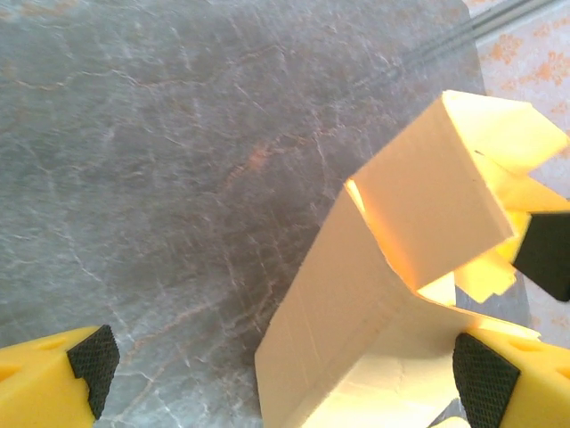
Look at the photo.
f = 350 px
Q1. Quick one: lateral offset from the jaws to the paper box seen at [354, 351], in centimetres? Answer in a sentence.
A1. Taken left-right from the claw, the paper box seen at [354, 351] is located 2.0 centimetres right.

